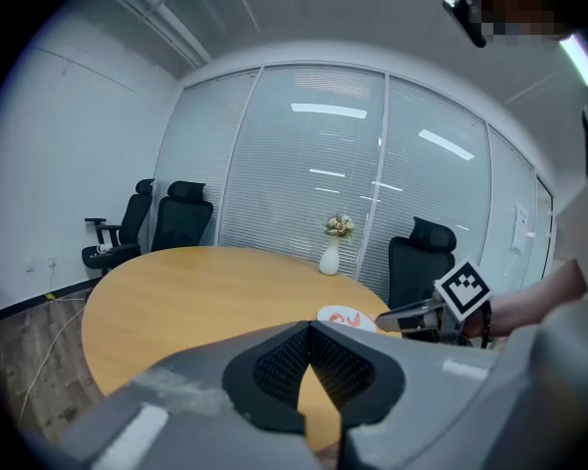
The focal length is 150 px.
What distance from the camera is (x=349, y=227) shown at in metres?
0.68

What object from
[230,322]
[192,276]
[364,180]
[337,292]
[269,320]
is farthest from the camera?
[364,180]

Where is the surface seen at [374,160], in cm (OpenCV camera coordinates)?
(52.1, -49.8, 86.5)

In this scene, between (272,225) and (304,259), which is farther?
(272,225)

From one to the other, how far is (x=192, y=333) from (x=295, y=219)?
86.3 centimetres

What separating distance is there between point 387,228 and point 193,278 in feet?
3.44

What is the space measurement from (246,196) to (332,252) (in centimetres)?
74.3

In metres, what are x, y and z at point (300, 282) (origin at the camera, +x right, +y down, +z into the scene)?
(0.025, 0.188, 0.578)

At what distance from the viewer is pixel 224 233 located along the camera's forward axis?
1.14 m

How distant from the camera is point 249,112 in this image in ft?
3.37

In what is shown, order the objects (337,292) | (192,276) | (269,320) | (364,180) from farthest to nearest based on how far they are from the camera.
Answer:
(364,180) → (337,292) → (192,276) → (269,320)

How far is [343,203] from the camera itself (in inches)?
36.79

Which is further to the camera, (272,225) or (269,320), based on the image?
(272,225)

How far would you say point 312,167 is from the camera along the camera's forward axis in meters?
0.96

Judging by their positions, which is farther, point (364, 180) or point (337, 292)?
point (364, 180)

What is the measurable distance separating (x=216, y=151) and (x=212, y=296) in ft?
3.96

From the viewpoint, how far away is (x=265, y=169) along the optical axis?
1.03 meters

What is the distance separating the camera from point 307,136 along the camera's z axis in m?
0.95

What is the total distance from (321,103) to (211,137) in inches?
36.92

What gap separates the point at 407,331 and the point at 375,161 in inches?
39.52

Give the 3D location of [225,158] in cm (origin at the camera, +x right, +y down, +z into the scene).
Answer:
(-54.5, -60.9, 108.6)

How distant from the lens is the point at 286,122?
0.97 meters

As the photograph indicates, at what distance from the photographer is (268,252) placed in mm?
990
